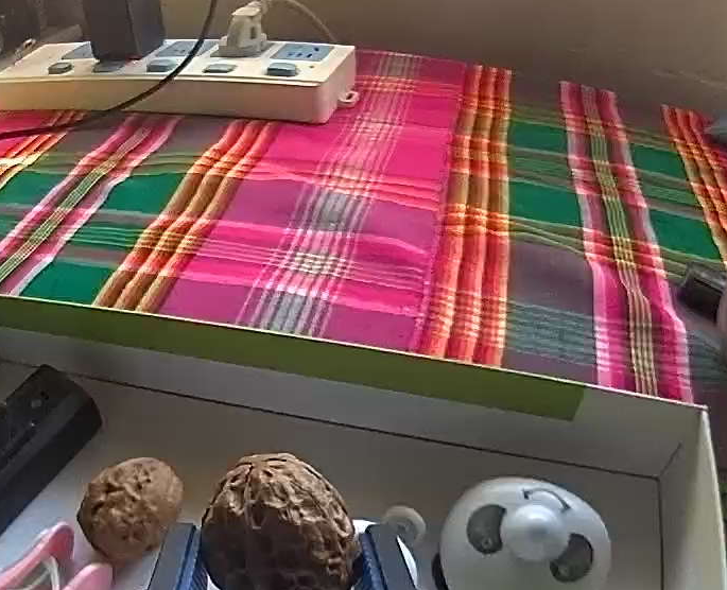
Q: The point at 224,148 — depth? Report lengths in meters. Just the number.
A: 0.345
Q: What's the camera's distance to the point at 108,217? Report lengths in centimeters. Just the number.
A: 29.4
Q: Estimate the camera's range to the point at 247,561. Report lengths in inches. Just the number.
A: 4.0
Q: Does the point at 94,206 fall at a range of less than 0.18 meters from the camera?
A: No
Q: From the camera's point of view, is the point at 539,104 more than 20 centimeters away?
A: Yes
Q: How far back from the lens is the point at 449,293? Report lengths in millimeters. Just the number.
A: 254
